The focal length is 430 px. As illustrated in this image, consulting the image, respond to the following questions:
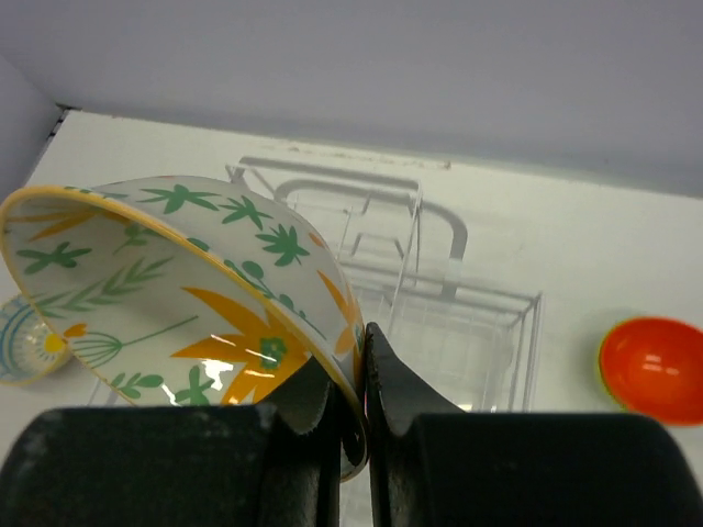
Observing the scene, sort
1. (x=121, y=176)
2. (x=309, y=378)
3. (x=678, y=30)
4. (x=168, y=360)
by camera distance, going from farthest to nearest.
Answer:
1. (x=121, y=176)
2. (x=678, y=30)
3. (x=168, y=360)
4. (x=309, y=378)

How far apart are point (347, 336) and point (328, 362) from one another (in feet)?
0.051

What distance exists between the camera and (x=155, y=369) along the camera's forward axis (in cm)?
16.6

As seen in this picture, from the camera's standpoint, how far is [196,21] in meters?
0.526

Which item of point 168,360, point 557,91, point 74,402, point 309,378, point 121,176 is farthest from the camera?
point 121,176

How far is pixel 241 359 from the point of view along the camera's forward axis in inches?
6.75

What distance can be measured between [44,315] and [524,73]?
20.18 inches

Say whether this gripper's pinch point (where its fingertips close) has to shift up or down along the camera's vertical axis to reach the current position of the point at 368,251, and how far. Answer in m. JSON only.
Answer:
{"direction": "up", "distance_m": 0.042}

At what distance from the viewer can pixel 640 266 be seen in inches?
21.12

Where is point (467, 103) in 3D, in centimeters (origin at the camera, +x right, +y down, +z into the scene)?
(13.7, -21.4, 55.2)

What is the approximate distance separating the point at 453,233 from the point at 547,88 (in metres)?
0.204

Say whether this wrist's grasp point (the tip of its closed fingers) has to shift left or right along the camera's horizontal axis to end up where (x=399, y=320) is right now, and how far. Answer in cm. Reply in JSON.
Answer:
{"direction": "right", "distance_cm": 5.0}

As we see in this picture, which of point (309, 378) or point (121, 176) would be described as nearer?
point (309, 378)

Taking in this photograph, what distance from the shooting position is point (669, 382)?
0.443 m

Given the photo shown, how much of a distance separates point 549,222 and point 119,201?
1.867 ft

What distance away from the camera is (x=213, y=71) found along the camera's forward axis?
0.602m

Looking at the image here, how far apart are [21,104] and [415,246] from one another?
701 mm

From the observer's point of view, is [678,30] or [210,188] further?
[678,30]

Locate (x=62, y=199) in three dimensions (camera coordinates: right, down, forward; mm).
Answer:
(-76, -18, 109)

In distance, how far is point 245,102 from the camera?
64.7 centimetres

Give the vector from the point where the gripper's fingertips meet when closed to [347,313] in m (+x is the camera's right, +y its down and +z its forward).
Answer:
(-0.002, -0.006, -0.031)

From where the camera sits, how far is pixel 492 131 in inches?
23.06

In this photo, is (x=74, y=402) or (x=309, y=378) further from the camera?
(x=74, y=402)

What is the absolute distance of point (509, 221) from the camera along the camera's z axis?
0.577 m

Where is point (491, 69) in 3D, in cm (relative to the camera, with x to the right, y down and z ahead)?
(15.1, -23.2, 49.5)

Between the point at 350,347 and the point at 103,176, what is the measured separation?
2.353ft

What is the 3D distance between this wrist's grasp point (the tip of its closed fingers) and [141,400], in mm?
88
